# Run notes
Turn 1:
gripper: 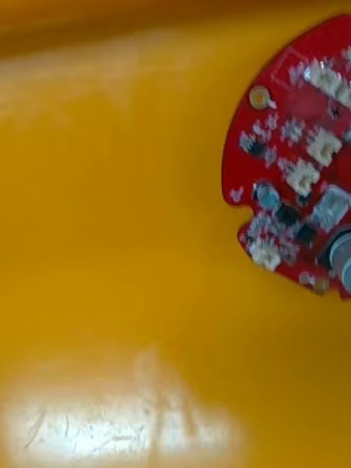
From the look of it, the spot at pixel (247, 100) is 17 cm from the camera.
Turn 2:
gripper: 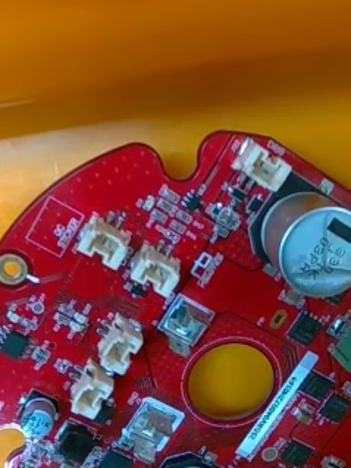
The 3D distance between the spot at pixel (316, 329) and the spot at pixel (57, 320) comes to 5 cm.
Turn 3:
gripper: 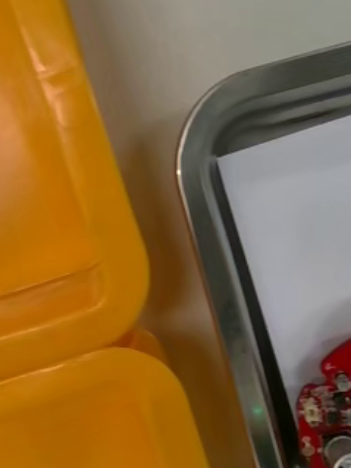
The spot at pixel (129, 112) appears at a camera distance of 26 cm.
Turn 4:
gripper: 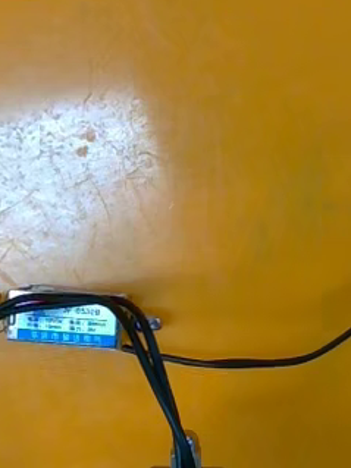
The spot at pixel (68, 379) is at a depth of 16 cm.
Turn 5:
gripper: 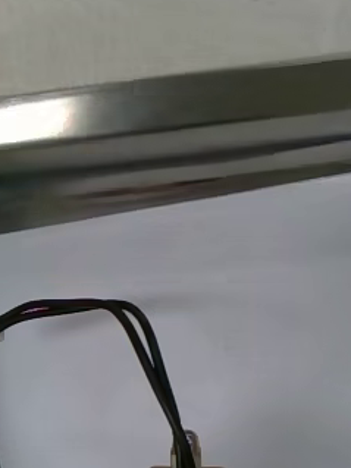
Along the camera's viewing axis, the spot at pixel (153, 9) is 16 cm out.
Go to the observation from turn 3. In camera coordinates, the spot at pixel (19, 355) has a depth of 20 cm.
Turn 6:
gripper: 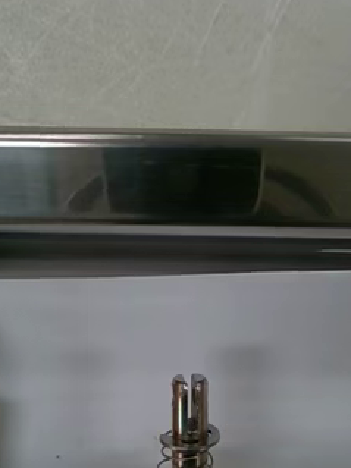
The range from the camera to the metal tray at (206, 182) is 8 cm.
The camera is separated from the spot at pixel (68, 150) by 7 cm.
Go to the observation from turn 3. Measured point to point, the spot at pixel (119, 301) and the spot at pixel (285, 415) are 12 cm apart.
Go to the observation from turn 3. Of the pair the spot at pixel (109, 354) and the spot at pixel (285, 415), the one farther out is the spot at pixel (285, 415).
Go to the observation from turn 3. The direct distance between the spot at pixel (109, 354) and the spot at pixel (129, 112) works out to 11 cm.
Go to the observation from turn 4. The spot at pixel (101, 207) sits 16 cm from the camera.
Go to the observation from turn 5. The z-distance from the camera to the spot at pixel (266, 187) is 16 cm.
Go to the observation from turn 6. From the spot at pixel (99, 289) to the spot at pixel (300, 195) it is 5 cm.
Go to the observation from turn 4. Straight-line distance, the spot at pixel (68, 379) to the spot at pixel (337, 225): 9 cm.
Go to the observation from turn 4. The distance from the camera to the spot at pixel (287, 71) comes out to 16 cm.
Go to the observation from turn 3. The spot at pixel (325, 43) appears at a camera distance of 26 cm.
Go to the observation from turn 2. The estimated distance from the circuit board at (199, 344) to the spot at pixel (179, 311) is 1 cm.
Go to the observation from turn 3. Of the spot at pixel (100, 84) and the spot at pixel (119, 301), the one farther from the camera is the spot at pixel (100, 84).
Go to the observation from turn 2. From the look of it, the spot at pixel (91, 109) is 12 cm from the camera.
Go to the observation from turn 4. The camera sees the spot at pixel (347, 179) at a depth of 16 cm.
